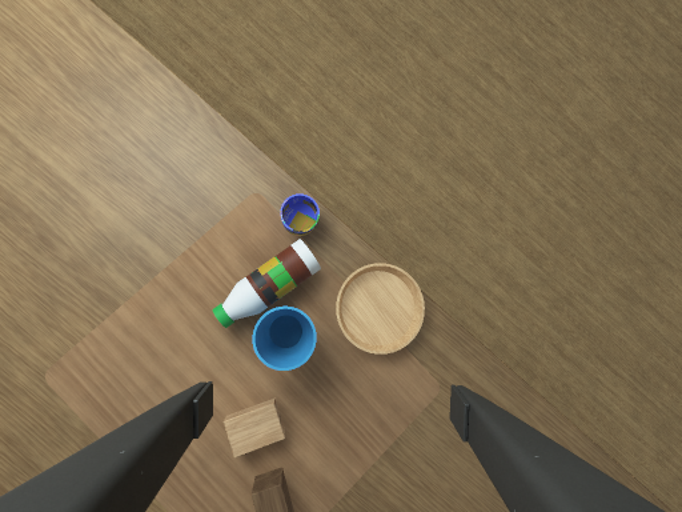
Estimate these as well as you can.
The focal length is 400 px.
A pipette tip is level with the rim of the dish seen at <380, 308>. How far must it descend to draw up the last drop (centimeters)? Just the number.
1.7

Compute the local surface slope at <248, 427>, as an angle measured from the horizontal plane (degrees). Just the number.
0

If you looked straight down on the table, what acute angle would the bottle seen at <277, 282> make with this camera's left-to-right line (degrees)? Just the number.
36

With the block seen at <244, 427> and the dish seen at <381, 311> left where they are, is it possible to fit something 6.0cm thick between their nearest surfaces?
yes

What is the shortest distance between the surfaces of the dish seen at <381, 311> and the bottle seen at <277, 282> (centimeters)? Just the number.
3.6

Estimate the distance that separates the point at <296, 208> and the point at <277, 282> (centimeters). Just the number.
11.7

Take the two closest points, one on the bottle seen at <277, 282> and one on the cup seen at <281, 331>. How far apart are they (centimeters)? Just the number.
1.3

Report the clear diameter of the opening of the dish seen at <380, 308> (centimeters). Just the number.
11.6

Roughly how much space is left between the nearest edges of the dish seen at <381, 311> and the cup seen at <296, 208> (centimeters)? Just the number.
8.0

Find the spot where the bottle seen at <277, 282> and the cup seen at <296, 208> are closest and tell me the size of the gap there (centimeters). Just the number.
0.7

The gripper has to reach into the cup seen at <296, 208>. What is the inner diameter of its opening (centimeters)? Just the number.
4.7

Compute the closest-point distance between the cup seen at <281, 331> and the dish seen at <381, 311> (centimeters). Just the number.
4.3

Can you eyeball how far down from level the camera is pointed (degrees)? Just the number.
81

